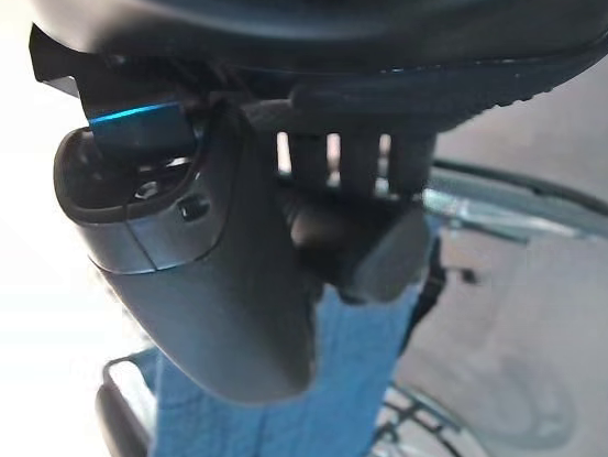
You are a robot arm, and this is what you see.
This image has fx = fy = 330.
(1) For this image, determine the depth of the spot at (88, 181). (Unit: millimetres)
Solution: Around 56 mm
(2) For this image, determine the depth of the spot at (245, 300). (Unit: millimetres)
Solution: Around 67 mm
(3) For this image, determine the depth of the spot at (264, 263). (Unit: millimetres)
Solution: Around 68 mm
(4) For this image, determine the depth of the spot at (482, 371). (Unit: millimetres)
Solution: Around 803 mm
